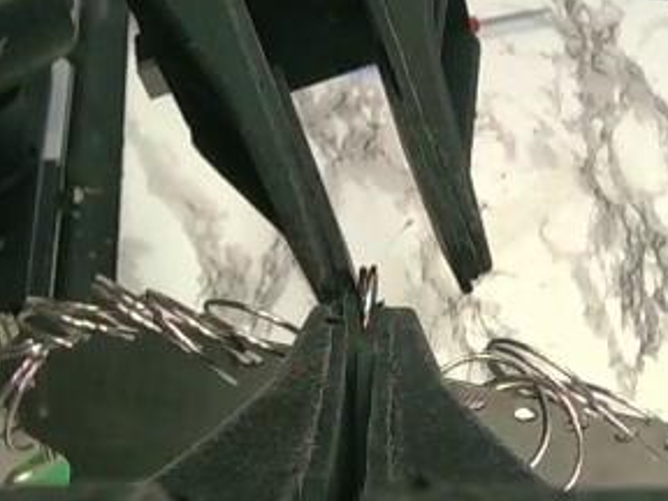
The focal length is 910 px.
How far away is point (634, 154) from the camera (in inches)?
24.43

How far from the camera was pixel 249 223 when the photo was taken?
52.9 cm

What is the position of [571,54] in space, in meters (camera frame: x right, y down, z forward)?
(0.184, -0.151, 0.684)

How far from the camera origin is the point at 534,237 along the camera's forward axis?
0.556 metres

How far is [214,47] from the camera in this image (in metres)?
0.160

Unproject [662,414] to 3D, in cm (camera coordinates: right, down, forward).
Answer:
(17.9, 8.9, 48.6)

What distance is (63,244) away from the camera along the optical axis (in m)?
0.506

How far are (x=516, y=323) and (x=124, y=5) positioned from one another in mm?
350

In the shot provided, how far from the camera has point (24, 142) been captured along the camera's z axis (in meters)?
0.504

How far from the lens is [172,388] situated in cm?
15.4

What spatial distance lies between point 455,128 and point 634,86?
22.12 inches

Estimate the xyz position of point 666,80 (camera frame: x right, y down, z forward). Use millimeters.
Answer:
(259, -133, 684)

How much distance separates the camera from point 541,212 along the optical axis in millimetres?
571

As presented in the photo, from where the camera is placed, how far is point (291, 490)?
76 millimetres
